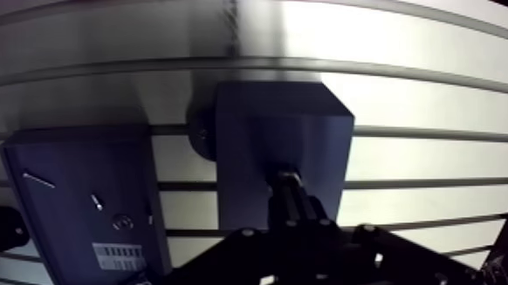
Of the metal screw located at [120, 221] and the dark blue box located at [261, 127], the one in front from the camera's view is the dark blue box.
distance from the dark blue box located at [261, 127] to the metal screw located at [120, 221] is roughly 6.7 inches
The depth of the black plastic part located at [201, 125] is 9.3 inches.
